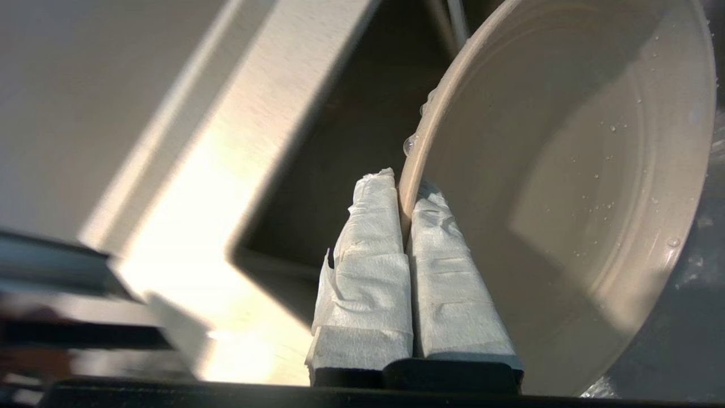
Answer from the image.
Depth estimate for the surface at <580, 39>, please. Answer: roughly 138 mm
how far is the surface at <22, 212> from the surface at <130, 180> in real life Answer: roughly 103 mm
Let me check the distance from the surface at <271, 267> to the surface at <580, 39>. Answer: roughly 349 mm
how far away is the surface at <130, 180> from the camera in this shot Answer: roughly 428 mm
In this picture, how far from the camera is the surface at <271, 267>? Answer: roughly 402 mm
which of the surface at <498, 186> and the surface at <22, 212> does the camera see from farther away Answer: the surface at <22, 212>
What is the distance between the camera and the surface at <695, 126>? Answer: roughly 168 mm
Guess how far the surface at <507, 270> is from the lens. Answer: roughly 163 mm
